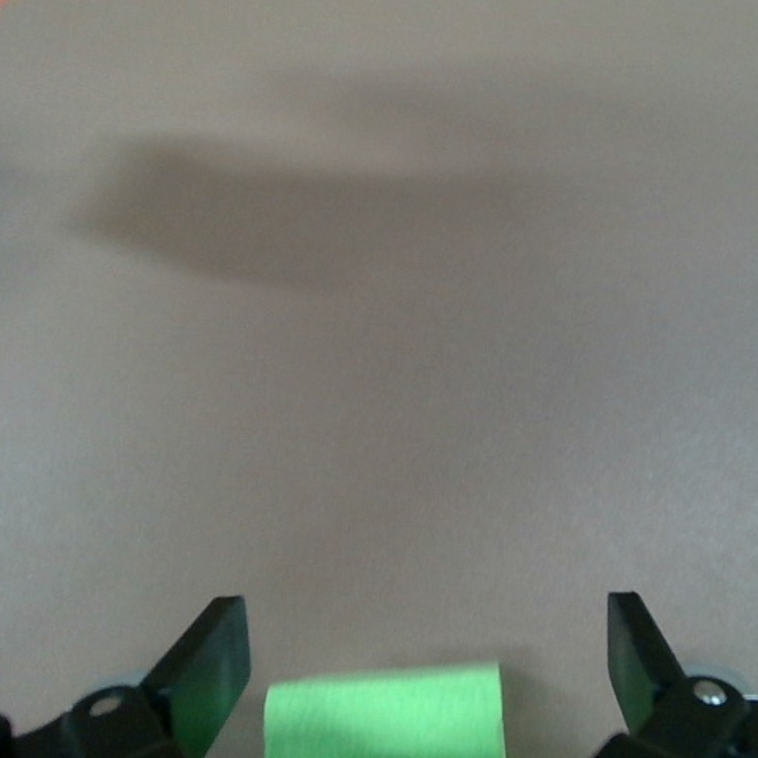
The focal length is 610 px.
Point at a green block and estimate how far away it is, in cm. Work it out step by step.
Location: (419, 711)
Edge pixels: (266, 710), (501, 710)
Size in the image = 501 - 266 = 235 px
Real size ~ 5.5 cm
Depth = focal length * real size / size in the image = 610 * 5.5 / 235 = 14.3 cm
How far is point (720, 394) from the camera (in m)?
0.236
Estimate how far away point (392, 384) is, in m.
0.241
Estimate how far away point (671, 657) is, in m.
0.118
